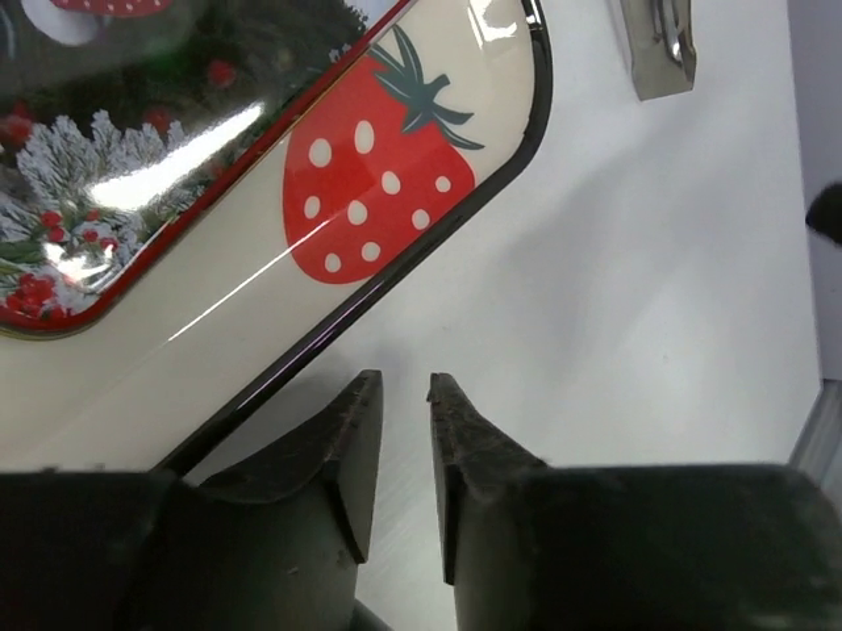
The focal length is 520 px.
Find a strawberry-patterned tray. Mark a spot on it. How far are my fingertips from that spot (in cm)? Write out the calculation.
Where the fingertips would meet: pixel (404, 379), depth ≈ 14.9 cm
Strawberry-patterned tray: pixel (428, 125), depth ≈ 16.8 cm
Forward = object depth - fingertip depth = 16.8 - 14.9 = 1.9 cm
Right of the fingertips ≈ 0.7 cm
Down from the fingertips ≈ -8.1 cm
Distance = √(forward² + right² + down²) = √(1.9² + 0.7² + (-8.1)²) = 8.3 cm
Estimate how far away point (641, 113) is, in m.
0.260
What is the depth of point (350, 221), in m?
0.151
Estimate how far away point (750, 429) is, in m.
0.409
